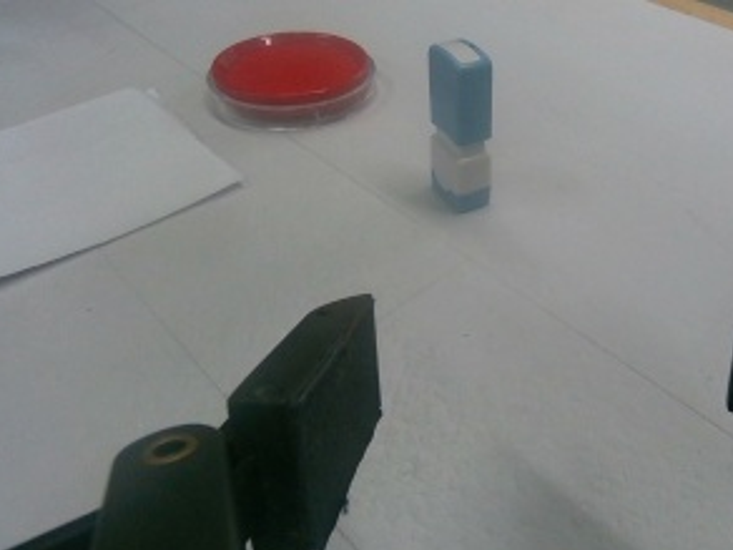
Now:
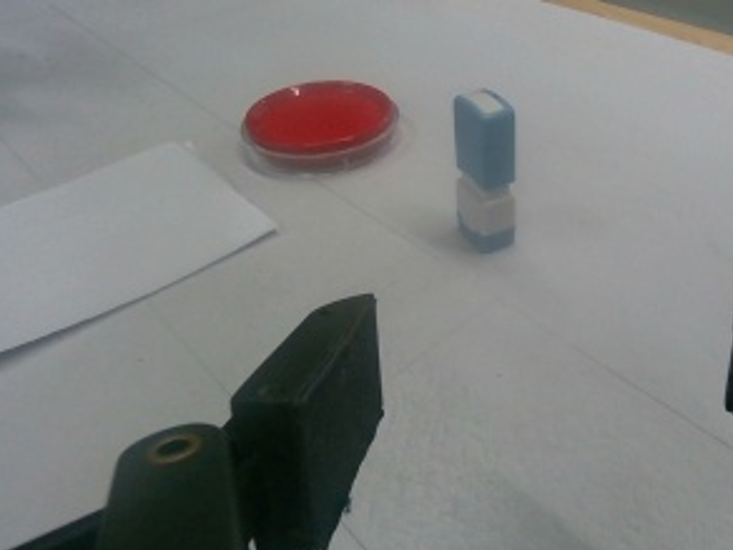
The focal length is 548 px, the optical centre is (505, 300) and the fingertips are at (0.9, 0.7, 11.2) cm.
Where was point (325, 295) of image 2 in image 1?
[291, 252]
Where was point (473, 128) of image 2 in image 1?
[448, 79]
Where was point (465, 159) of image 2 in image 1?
[439, 113]
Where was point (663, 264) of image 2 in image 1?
[643, 232]
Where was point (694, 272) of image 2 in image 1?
[674, 241]
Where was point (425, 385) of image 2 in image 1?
[390, 344]
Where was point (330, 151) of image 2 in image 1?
[300, 104]
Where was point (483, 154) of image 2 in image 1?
[457, 107]
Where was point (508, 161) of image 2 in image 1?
[484, 117]
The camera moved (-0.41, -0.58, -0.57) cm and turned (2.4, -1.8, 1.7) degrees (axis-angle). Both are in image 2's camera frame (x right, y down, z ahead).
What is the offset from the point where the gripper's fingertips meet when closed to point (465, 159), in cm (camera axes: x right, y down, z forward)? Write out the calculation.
Match in image 1: (439, 113)
Lens distortion: small, but the shift is too small to rely on once the turn is undone
Depth ≈ 20.8 cm
Right of the camera = (x - centre x) * depth / focal length = (465 - 505) * 20.8 / 548 = -1.5 cm
Down from the camera = (y - centre y) * depth / focal length = (159 - 300) * 20.8 / 548 = -5.4 cm
Offset = (right, down, depth) - fingertips = (-1.5, -5.4, 20.8) - (0.9, 0.7, 11.2) = (-2.4, -6.1, 9.6) cm
If I closed now, would that point be between the fingertips? no
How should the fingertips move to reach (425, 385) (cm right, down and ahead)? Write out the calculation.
Match in image 1: (390, 344)
Lens distortion: small
Without the rotation = (390, 344) rotated by (-2.4, 1.8, -1.7) degrees = (409, 370)
Shift in x = 409 - 425 = -16 px
Pixels from centre = 409 - 505 = -96 px
Depth = (focal length * move right - pixels from centre * move ahead) / shift = (548 * (-0.41) - (-96) * (-0.57)) / (-16) = (-224.68 - 54.72) / (-16) = -279.4 / (-16) = 17.5 cm
Right of the camera = (x - centre x) * depth / focal length = (425 - 505) * 17.5 / 548 = -2.6 cm
Down from the camera = (y - centre y) * depth / focal length = (385 - 300) * 17.5 / 548 = 2.7 cm
Offset = (right, down, depth) - fingertips = (-2.6, 2.7, 17.5) - (0.9, 0.7, 11.2) = (-3.5, 2.0, 6.3) cm
If I closed now, would that point be between the fingertips? no
